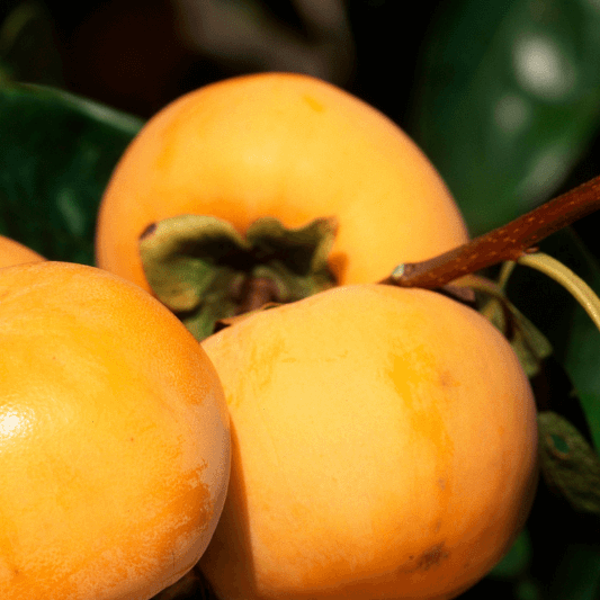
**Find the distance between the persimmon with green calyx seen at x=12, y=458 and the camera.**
266 millimetres

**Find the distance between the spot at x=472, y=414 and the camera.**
298 millimetres

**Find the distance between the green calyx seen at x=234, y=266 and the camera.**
348 millimetres

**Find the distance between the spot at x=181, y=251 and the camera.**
338 millimetres

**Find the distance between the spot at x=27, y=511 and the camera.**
266 millimetres

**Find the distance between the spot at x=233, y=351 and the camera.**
309 millimetres

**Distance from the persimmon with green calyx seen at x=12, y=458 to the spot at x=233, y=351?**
61 millimetres

